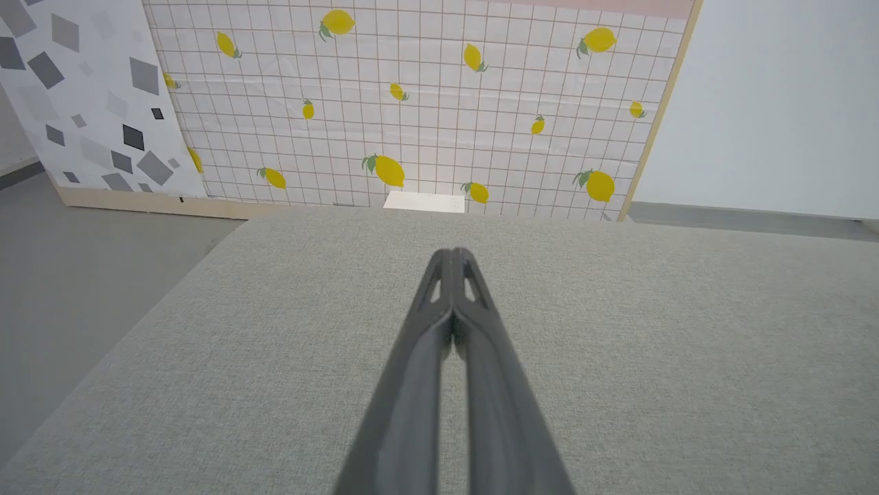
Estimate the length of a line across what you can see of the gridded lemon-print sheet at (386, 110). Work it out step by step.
Physical size ≈ 122.5 cm
Edge pixels: (176, 110), (656, 110)
Apparent size = 656 − 176 = 480 px
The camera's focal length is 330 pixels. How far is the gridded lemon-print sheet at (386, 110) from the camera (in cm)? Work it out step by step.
Distance = focal length × physical size ÷ apparent size = 330 × 122.5 ÷ 480 = 84.2 cm
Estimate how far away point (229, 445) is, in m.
0.20
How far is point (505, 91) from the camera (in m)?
0.80
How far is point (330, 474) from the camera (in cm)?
18.7
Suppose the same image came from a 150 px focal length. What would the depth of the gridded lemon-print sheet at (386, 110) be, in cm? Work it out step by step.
Distance = focal length × physical size ÷ apparent size = 150 × 122.5 ÷ 480 = 38.3 cm
